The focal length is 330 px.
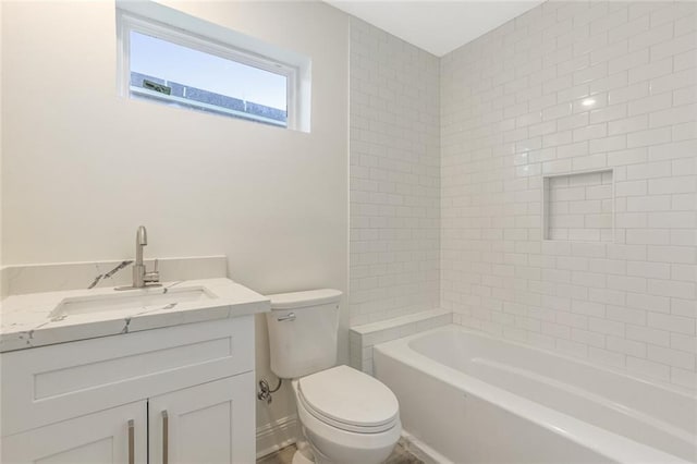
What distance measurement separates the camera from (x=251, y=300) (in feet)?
3.66

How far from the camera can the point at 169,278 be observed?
1.49 meters

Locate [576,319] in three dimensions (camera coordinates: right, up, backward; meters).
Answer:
(1.30, -0.50, -1.89)

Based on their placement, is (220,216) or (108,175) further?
(220,216)

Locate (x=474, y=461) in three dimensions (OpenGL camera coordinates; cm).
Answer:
(58, -105, -152)

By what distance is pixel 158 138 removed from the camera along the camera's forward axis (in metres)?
1.49

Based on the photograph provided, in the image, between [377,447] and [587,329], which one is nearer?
[377,447]

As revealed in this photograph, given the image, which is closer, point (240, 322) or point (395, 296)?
point (240, 322)

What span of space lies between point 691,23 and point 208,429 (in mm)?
2599

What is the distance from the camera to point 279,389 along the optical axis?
6.02 ft

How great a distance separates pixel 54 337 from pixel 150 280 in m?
0.58

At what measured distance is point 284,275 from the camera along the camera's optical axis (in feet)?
6.08

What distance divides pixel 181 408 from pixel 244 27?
175 centimetres

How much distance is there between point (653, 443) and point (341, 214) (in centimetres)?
190

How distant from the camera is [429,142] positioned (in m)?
2.54

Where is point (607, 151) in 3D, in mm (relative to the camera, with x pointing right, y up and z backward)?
(1380, 427, -1764)

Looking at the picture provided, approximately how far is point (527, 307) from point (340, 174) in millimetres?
1463

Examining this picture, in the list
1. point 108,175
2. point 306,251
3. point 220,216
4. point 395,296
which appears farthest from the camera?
point 395,296

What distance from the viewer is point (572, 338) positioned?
1.91 meters

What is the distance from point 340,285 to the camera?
208 cm

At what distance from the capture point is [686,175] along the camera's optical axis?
5.00ft

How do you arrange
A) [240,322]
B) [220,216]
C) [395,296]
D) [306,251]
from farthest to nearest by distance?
1. [395,296]
2. [306,251]
3. [220,216]
4. [240,322]

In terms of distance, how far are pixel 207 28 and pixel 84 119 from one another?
0.75 m
